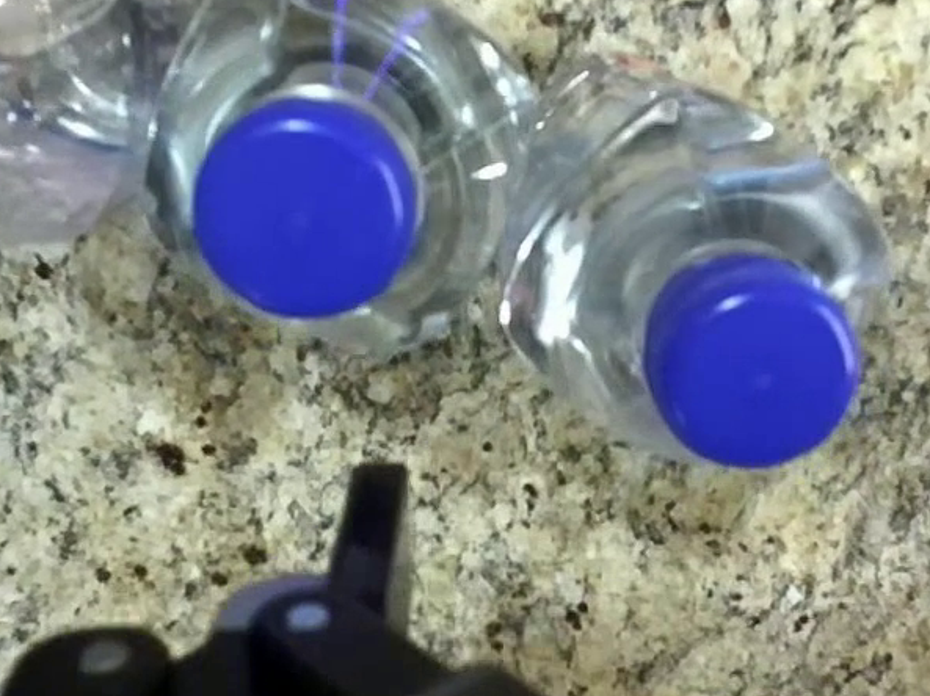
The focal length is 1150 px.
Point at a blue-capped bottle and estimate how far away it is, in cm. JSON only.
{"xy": [347, 104], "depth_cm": 15.7}
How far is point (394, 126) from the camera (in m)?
0.168
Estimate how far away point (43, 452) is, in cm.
35.6
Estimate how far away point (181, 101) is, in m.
0.188
